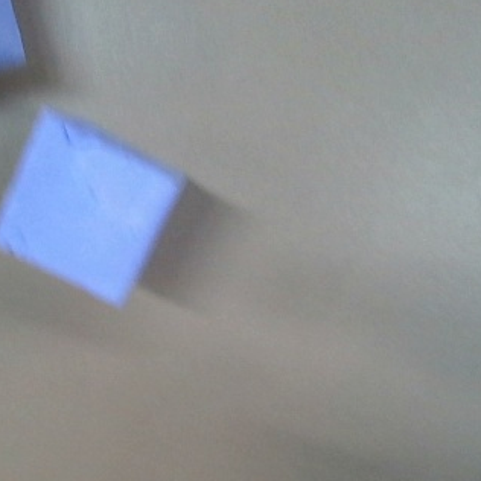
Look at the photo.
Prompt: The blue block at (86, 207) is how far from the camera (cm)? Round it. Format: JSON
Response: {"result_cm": 25}

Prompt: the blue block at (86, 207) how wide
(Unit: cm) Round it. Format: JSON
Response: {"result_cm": 6}

